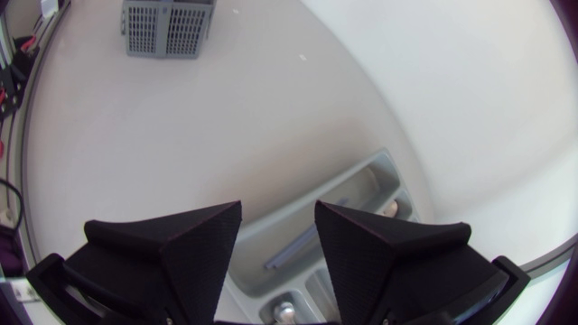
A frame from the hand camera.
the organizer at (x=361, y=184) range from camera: 377 mm
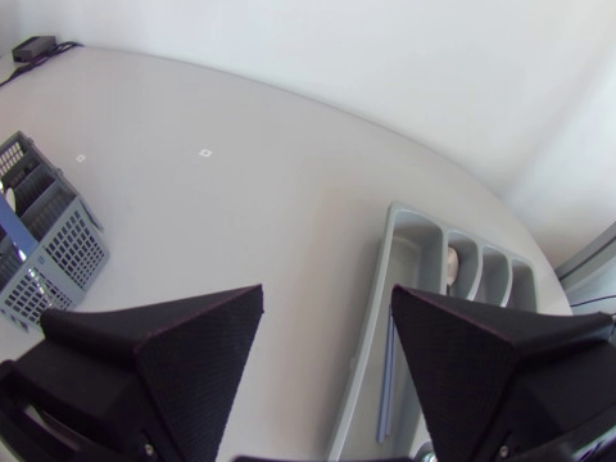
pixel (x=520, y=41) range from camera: 352 mm
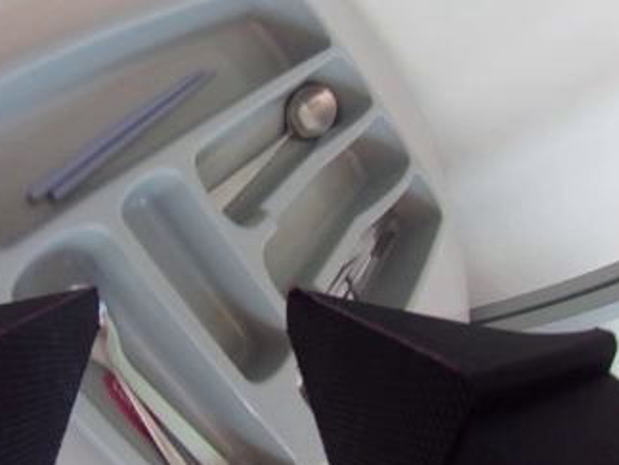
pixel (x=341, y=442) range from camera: 92 mm
